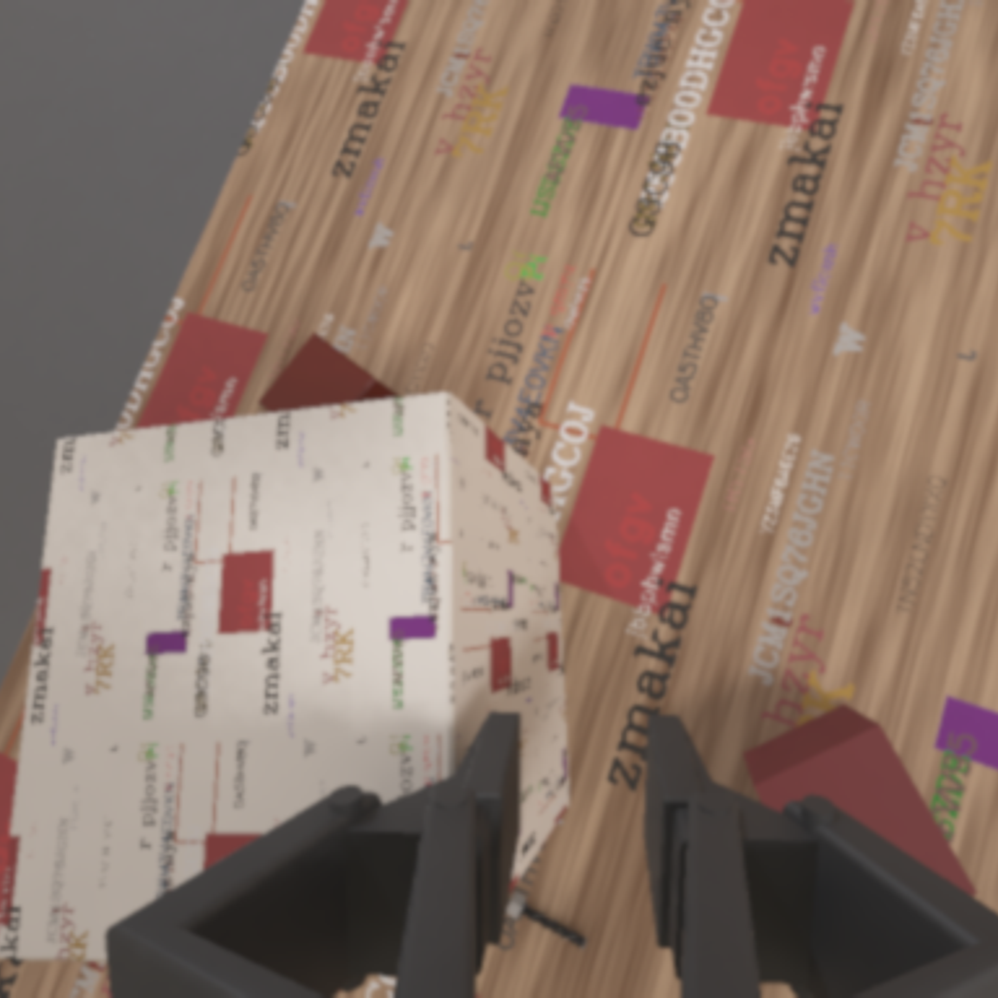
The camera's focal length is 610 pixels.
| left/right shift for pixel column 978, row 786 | 118 mm right |
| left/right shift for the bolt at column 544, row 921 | 13 mm left |
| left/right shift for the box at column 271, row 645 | 62 mm left |
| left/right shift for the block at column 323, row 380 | 90 mm left |
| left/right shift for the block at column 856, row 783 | 68 mm right |
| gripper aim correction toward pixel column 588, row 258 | 1 mm right / 129 mm up |
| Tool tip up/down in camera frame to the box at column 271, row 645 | Up |
